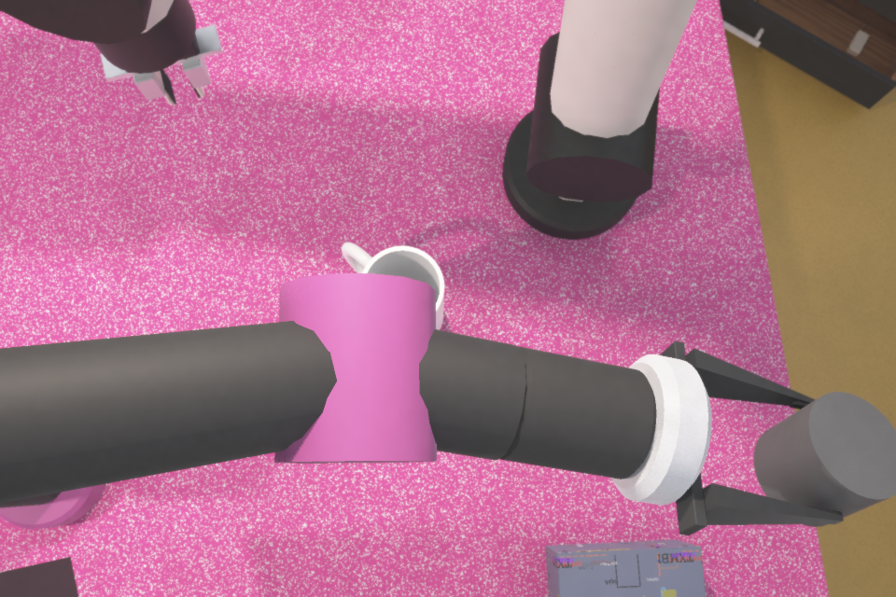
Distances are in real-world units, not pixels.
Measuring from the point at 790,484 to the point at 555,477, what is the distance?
32.7 cm

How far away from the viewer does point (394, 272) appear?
717 millimetres

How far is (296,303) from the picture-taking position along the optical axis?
35.1 centimetres

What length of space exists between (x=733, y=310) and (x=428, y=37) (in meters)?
0.389

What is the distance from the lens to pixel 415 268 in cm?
70.2

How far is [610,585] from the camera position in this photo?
642mm

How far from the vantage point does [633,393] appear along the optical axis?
0.379m

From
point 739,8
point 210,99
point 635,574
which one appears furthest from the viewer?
point 739,8

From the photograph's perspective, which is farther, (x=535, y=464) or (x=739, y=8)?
(x=739, y=8)

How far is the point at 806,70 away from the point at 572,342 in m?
1.116

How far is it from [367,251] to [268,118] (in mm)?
163

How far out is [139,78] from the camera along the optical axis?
2.106ft

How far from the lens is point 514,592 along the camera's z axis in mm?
708

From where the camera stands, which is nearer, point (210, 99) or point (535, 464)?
point (535, 464)

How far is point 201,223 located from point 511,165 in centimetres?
29.2

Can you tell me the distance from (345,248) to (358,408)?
1.166 ft

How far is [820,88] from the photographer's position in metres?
1.607

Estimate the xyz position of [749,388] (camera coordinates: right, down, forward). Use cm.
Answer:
(15.5, 4.6, 42.9)

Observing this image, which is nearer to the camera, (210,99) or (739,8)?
(210,99)

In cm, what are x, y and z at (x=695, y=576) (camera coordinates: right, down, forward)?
(19.2, 21.5, 64.4)

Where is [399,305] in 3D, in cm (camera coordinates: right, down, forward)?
(-2.0, 0.3, 34.9)

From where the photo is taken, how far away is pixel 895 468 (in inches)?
16.06

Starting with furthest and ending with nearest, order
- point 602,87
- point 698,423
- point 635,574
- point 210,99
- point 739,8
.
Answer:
1. point 739,8
2. point 210,99
3. point 635,574
4. point 602,87
5. point 698,423
